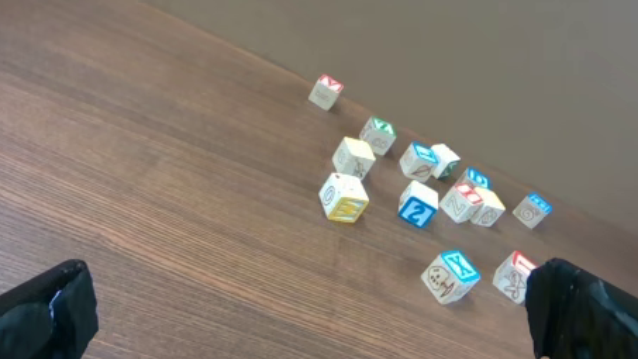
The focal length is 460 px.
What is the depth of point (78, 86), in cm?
39.3
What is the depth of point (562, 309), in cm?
8.8
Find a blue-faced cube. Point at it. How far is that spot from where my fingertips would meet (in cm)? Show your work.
Where the fingertips would meet: pixel (314, 283), depth ≈ 9.5 cm
Blue-faced cube: pixel (451, 275), depth ≈ 37.3 cm
Ahead = object depth - fingertip depth = 37.3 - 9.5 = 27.8 cm
Right of the fingertips ≈ 10.9 cm
Down from the fingertips ≈ 9.2 cm
Straight-line distance = √(ahead² + right² + down²) = √(27.8² + 10.9² + 9.2²) = 31.2 cm
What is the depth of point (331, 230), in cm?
39.1
